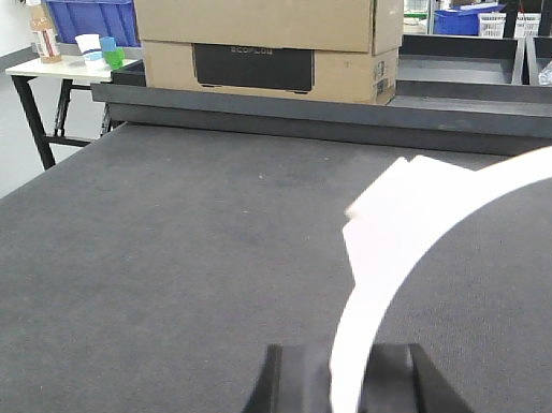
Operator: To reach the brown cardboard box @ column 357, row 77, which is stationary, would the blue plastic bin @ column 75, row 16 move closer to the camera or farther from the camera?
Robot: Closer.
Operator: Would the brown cardboard box @ column 357, row 77 be too wide to fit between fingers spread 20cm apart? Answer yes or no.
Robot: No.
Operator: To get the brown cardboard box @ column 357, row 77 over to the blue plastic bin @ column 75, row 16, would it have to go right or left in the image?
Robot: Left.
